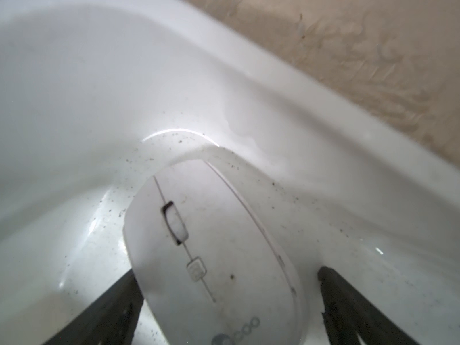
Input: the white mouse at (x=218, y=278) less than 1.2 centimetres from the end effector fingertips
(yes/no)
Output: No
